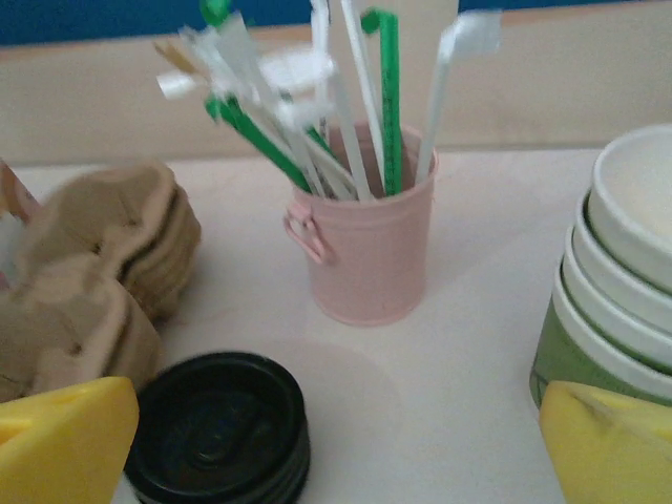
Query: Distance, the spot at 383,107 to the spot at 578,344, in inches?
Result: 7.1 in
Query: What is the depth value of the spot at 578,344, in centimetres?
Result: 17.5 cm
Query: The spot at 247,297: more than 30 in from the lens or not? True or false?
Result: false
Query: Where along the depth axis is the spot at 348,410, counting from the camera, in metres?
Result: 0.262 m
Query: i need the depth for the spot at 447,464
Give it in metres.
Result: 0.233 m
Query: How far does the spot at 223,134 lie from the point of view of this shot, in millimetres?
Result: 509 mm
